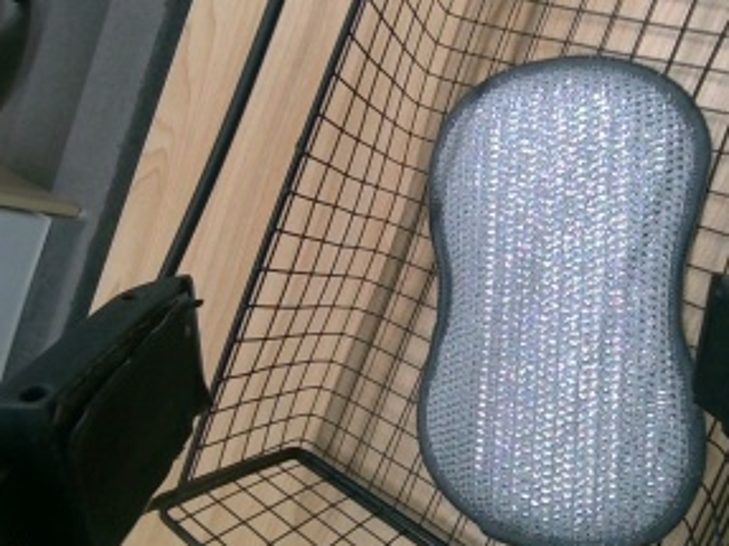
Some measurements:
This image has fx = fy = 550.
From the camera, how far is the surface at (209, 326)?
29.7cm
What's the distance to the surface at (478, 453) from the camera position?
20.4cm
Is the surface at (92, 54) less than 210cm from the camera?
yes
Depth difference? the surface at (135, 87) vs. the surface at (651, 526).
109.7cm
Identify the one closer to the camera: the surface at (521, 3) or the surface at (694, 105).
the surface at (694, 105)
